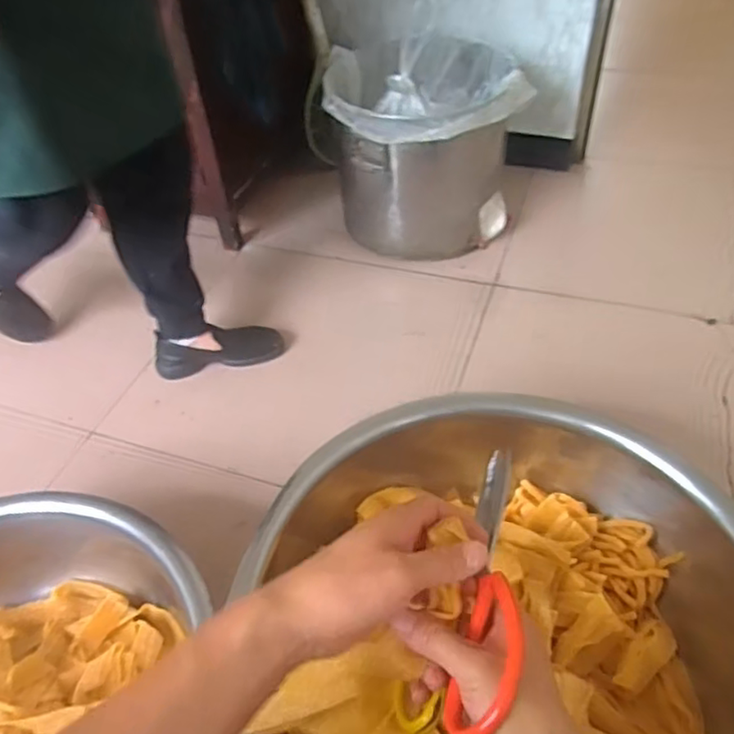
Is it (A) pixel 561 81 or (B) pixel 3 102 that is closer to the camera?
(B) pixel 3 102

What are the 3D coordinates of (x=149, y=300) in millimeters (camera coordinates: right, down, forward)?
(-391, -120, 1125)

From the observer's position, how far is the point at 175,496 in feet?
3.308

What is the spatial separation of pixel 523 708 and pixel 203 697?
0.584ft

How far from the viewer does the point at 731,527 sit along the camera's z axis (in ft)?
2.418

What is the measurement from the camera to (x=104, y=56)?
857 mm

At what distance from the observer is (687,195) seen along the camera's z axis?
1.717m

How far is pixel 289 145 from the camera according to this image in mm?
1639

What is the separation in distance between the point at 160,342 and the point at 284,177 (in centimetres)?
74.8

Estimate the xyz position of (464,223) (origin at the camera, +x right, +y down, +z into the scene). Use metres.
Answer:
(0.221, -0.328, 1.427)

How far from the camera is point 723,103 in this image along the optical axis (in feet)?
6.232

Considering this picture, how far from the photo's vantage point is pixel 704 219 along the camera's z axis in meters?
1.621

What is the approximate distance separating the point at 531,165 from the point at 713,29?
741 mm

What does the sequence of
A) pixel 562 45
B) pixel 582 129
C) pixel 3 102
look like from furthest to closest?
1. pixel 582 129
2. pixel 562 45
3. pixel 3 102

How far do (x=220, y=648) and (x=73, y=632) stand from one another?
594 millimetres

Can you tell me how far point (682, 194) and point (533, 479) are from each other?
1.165m

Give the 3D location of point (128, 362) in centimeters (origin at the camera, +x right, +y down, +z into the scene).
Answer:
(-54.6, -1.0, 143.1)

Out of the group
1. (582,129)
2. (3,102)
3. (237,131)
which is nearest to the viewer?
(3,102)

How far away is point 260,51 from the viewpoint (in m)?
1.302

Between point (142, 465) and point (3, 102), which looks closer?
point (3, 102)

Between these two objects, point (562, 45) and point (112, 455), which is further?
point (562, 45)

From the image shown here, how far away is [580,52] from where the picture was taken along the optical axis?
5.121 feet

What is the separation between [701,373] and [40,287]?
1.348m
